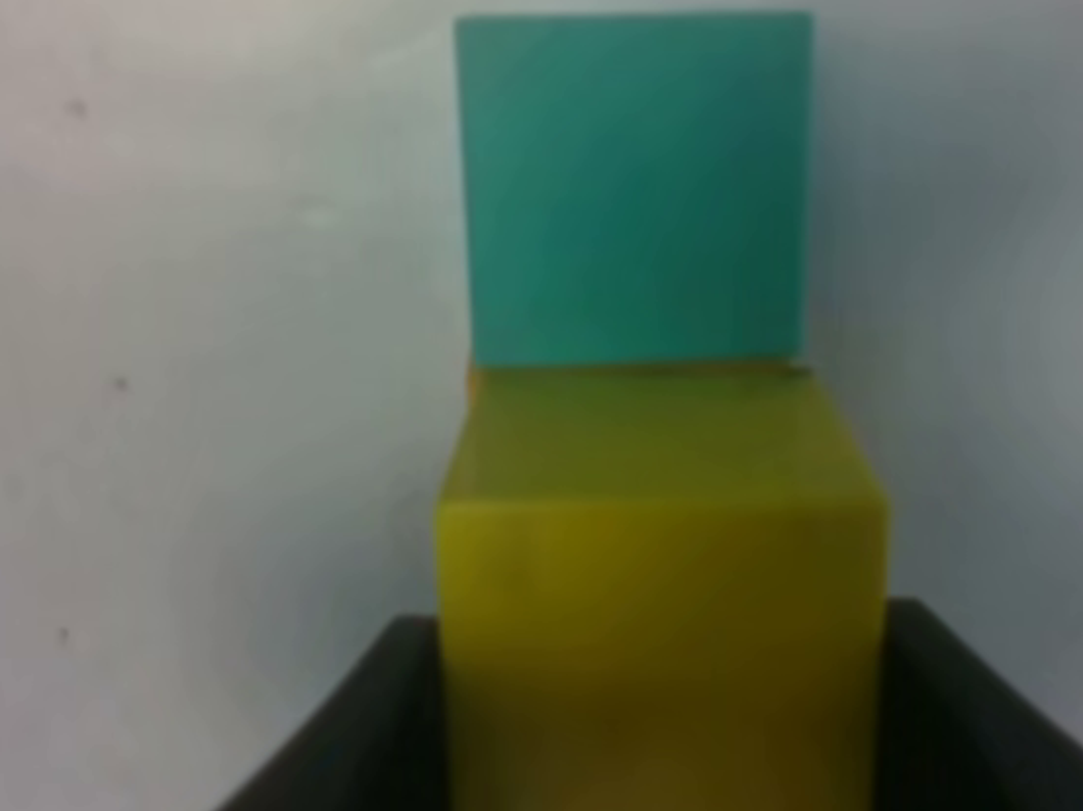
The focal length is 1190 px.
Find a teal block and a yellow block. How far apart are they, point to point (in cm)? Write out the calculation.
Teal block: pixel (637, 149), depth ~ 15.5 cm
Yellow block: pixel (660, 541), depth ~ 11.5 cm
Gap across the image ~ 4.5 cm
Depth gap = 15.5 - 11.5 = 4.0 cm
Straight-line distance = sqrt(gap across the image**2 + depth gap**2) = sqrt(4.5**2 + 4.0**2) = 6.0 cm
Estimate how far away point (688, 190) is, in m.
0.157
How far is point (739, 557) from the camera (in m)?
0.116
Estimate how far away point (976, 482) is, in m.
0.197
